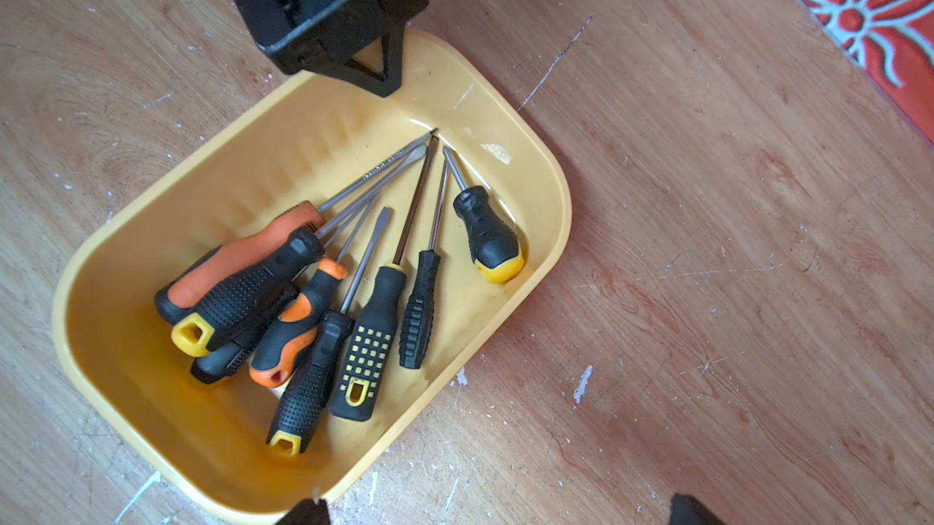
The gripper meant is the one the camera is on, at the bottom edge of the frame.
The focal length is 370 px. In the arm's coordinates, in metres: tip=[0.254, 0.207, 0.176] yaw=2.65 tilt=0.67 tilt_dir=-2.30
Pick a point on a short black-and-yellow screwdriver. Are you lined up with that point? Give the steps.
Short black-and-yellow screwdriver: at (487, 232)
Spot straight below the gripper: (455, 435)
Gap right in the picture ~ 0.016 m
Gap up in the picture ~ 0.129 m
Picture right, in the arm's axes = (cos(yaw), sin(yaw)) = (cos(2.65), sin(2.65)) = (-0.882, 0.472)
Picture up, in the arm's axes = (-sin(yaw), cos(yaw)) = (-0.472, -0.882)
Move = gap right * picture right + gap up * picture up = 0.016 * (-0.882, 0.472) + 0.129 * (-0.472, -0.882) = (-0.075, -0.106) m
Goal = tip + move = (0.254, 0.207) + (-0.075, -0.106) = (0.179, 0.101) m
Distance to move = sqrt((-0.075)**2 + (-0.106)**2) = 0.130 m
Lined up (within 0.02 m)? 0.130 >= 0.02, so no
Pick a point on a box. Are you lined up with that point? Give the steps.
Box: at (95, 272)
Spot straight below the gripper: (455, 435)
Gap right in the picture ~ -0.186 m
Gap up in the picture ~ 0.081 m
Picture right, in the arm's axes = (cos(yaw), sin(yaw)) = (cos(2.65), sin(2.65)) = (-0.882, 0.472)
Picture up, in the arm's axes = (-sin(yaw), cos(yaw)) = (-0.472, -0.882)
Move = gap right * picture right + gap up * picture up = -0.186 * (-0.882, 0.472) + 0.081 * (-0.472, -0.882) = (0.126, -0.159) m
Goal = tip + move = (0.254, 0.207) + (0.126, -0.159) = (0.380, 0.048) m
Distance to move = sqrt(0.126**2 + (-0.159)**2) = 0.203 m
Lined up (within 0.02 m)? 0.203 >= 0.02, so no
